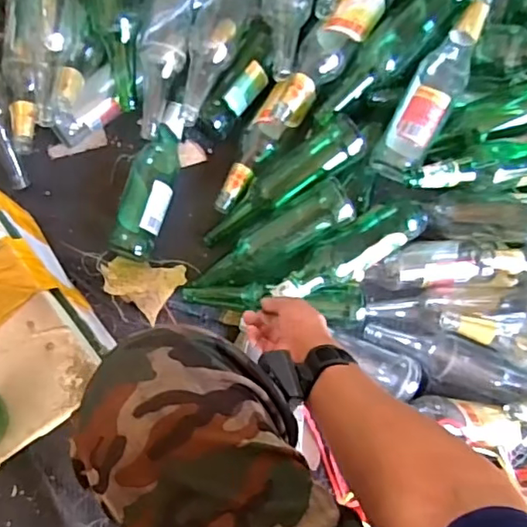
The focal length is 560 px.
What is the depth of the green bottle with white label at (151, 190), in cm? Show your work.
Edges: (177, 101), (127, 257)
Physical size ≈ 24.6 cm
Size in the image = sqrt((177 - 127)^2 + (257 - 101)^2) = 164 px
Distance = focal length * physical size / size in the image = 560 * 24.6 / 164 = 84.0 cm
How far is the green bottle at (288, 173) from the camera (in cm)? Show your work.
Edges: (207, 233), (369, 134)
Physical size ≈ 28.1 cm
Size in the image = sqrt((369 - 207)^2 + (233 - 134)^2) = 190 px
Distance = focal length * physical size / size in the image = 560 * 28.1 / 190 = 82.8 cm
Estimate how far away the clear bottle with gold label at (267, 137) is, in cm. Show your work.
Edges: (307, 75), (216, 209)
Physical size ≈ 24.0 cm
Size in the image = sqrt((307 - 216)^2 + (209 - 75)^2) = 162 px
Distance = focal length * physical size / size in the image = 560 * 24.0 / 162 = 83.0 cm
